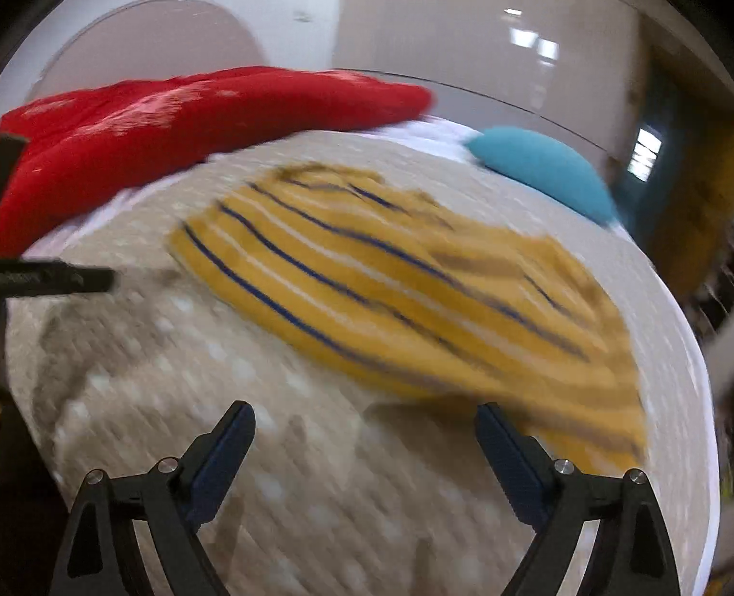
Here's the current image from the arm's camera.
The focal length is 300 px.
From where the camera is, is the point at (192, 377) the more distant one compared to the point at (337, 297)? Answer in JSON. Answer: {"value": false}
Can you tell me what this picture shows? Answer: A yellow cloth with dark and light stripes lies spread on a bed-like surface with a beige cover, with a red fabric item and a teal cushion behind it and black gripper fingers in the foreground.
What is the depth separation between the point at (389, 378) and the spot located at (408, 298), the farther of the two? Measure in centimeters. Answer in JSON. Answer: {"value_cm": 3}
Depth estimate for the point at (475, 455), please. Measure in centimeters. Answer in JSON. Answer: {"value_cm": 15}
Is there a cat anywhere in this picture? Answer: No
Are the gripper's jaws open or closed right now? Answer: Open
Tell me the distance from the camera to the point at (414, 375). Measure in centimeters. Answer in JSON. Answer: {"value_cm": 17}
